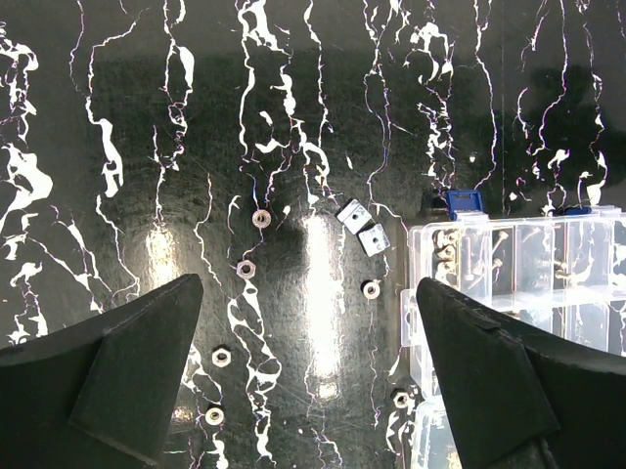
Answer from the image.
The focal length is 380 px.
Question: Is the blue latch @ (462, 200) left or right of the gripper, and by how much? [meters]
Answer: 0.113 meters to the right.

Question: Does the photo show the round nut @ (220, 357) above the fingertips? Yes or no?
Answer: No.

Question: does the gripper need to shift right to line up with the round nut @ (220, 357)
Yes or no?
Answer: No.

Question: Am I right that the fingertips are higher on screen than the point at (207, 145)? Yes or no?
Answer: No.

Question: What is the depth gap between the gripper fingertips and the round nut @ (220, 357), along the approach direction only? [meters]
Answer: About 0.034 meters.

